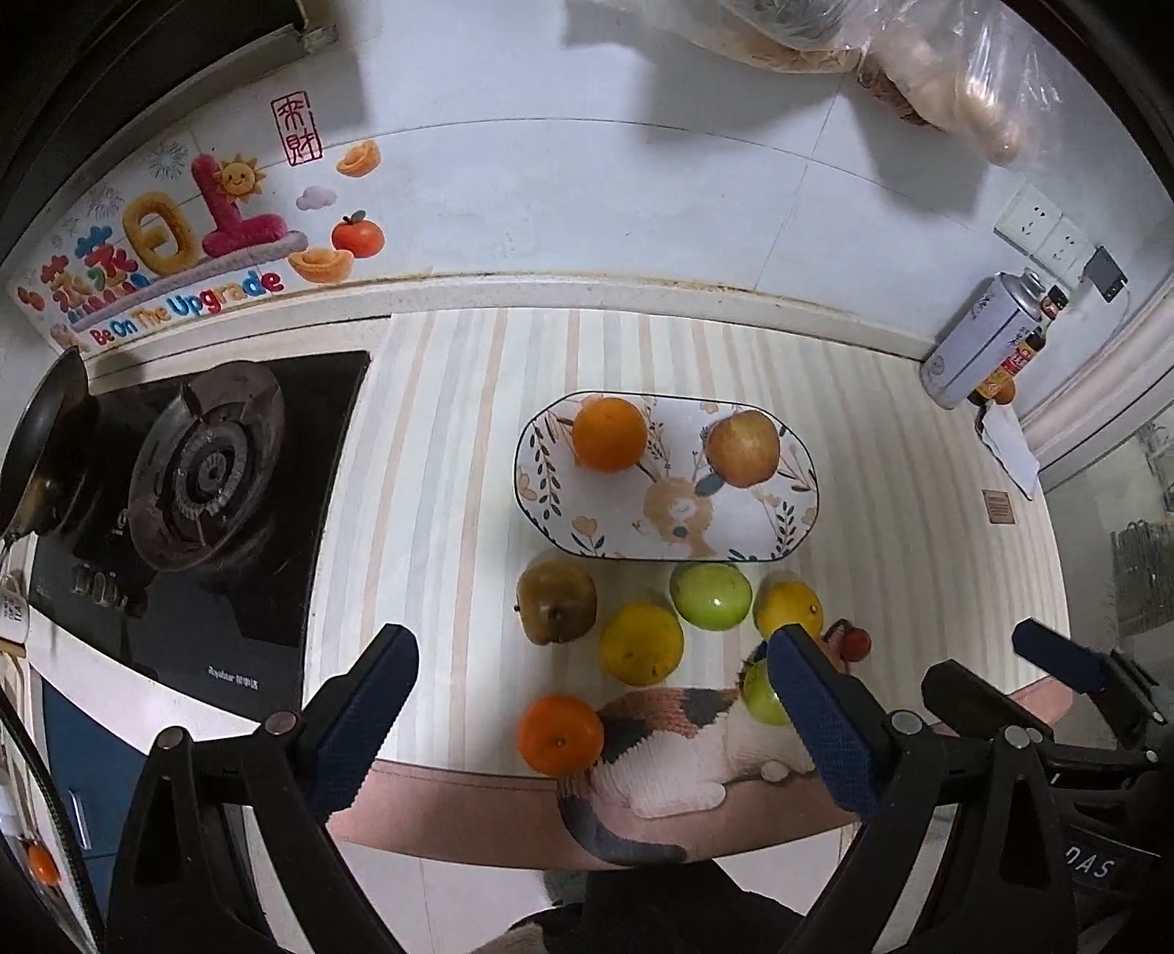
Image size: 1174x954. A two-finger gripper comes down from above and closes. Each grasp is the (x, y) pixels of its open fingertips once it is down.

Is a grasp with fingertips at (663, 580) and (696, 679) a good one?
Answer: No

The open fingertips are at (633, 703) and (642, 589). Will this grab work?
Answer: Yes

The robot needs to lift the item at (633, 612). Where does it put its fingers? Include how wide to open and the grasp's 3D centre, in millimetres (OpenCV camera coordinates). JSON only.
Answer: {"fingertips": [[619, 596], [659, 696]], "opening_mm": 83, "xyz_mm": [37, 110, 325]}

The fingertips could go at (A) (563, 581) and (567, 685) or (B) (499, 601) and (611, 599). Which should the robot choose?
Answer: B

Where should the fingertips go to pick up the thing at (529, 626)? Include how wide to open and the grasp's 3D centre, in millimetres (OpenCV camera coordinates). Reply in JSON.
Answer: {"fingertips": [[502, 609], [608, 602]], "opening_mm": 80, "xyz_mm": [-25, 80, 328]}

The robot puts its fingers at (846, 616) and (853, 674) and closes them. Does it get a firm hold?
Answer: Yes

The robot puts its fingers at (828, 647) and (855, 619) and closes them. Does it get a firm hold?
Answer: No

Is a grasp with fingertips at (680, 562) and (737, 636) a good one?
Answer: Yes

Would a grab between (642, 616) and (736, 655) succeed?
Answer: No

